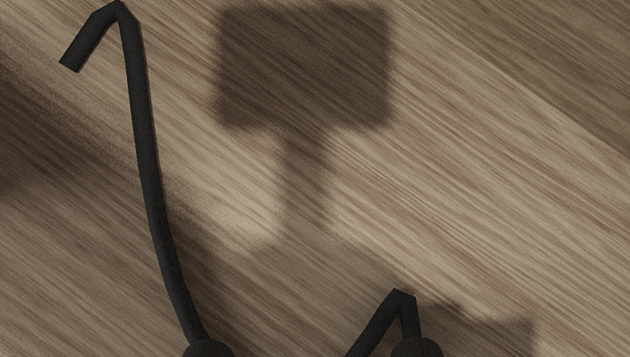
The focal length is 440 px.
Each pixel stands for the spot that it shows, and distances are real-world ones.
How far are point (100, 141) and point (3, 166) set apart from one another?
31 millimetres

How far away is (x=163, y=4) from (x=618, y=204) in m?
0.161

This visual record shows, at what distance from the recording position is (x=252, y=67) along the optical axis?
0.143 metres

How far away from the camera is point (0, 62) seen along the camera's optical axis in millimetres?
142

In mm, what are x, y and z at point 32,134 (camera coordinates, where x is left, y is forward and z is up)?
(90, 140, 14)

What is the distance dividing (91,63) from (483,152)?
12.9 centimetres

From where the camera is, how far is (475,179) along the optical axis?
0.141 metres

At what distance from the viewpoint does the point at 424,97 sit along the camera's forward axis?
14.3cm

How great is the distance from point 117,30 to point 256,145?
0.194 ft

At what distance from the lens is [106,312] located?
0.445ft

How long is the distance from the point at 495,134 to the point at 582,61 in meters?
1.119

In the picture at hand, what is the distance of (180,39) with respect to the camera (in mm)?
144

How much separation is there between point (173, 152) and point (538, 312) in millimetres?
126

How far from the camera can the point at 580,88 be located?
1054mm

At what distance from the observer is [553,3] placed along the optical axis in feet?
3.516

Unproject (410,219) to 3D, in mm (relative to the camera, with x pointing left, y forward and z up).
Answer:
(-30, 140, -13)

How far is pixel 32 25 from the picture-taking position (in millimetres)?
143

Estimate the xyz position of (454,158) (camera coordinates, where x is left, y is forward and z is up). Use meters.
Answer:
(-0.045, 0.142, 0.007)
